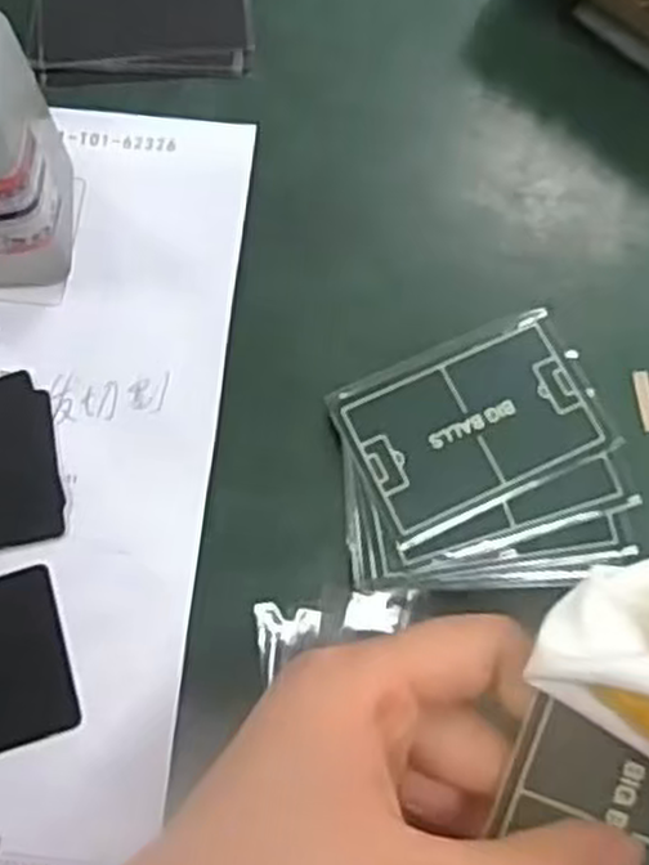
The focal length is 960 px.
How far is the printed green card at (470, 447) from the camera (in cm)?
33.6
